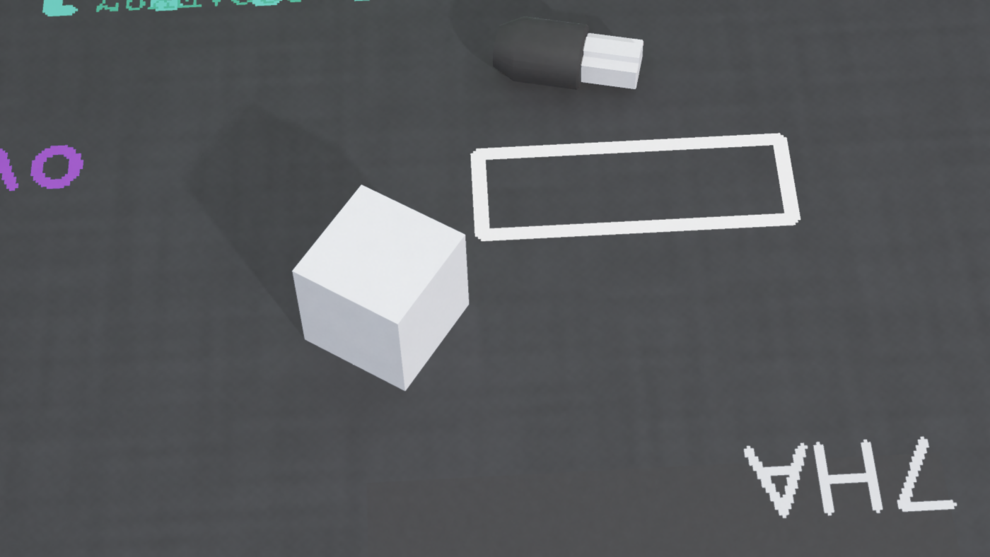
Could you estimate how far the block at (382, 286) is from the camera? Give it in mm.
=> 459mm.
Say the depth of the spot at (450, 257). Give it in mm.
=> 466mm.
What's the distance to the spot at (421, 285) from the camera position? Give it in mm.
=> 459mm.
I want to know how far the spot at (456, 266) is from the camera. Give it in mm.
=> 472mm.
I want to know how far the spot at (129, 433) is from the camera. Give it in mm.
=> 472mm.
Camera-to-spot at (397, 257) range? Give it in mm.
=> 464mm.
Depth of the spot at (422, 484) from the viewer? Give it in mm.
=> 463mm.
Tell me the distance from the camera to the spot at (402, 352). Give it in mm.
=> 464mm.
